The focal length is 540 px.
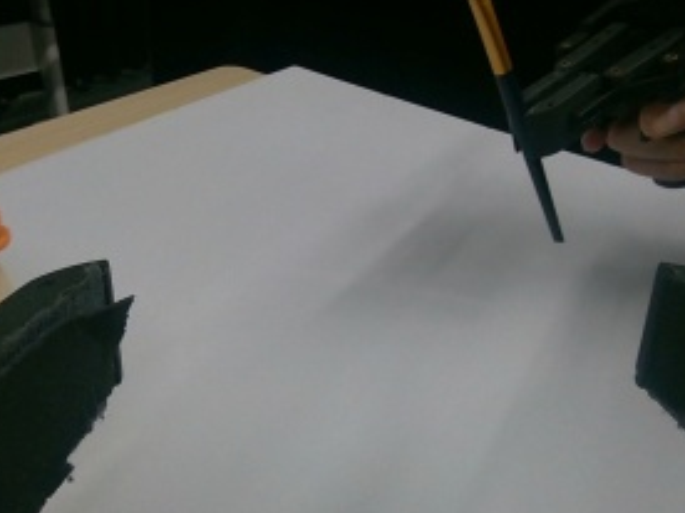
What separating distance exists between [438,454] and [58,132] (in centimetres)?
44.4

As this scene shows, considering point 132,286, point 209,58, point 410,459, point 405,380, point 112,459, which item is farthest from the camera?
point 209,58

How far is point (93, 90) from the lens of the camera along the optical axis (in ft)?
7.136

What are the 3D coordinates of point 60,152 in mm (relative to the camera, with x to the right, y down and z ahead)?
(-224, -83, 419)

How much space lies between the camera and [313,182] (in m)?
0.431

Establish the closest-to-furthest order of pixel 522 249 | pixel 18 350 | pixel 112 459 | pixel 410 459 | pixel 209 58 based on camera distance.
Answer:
pixel 18 350 < pixel 112 459 < pixel 410 459 < pixel 522 249 < pixel 209 58

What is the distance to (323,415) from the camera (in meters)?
0.259

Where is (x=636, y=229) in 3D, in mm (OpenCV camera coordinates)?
(235, -22, 435)

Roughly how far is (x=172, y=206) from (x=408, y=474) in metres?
0.243

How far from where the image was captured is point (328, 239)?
372 millimetres

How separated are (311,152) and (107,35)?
2126 mm

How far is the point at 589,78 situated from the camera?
24.1 cm

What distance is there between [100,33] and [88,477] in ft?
7.711

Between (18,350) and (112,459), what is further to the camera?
(112,459)

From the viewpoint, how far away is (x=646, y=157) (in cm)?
29.8

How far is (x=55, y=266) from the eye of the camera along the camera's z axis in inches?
12.39

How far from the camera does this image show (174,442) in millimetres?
237

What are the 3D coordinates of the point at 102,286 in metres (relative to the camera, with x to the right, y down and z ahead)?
(-0.036, 0.005, 0.081)

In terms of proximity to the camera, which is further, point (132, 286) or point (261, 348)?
point (132, 286)

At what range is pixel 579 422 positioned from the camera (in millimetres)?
275

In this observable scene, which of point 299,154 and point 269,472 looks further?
point 299,154

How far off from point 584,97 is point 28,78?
2.278 meters

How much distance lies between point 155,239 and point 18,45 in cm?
165.1
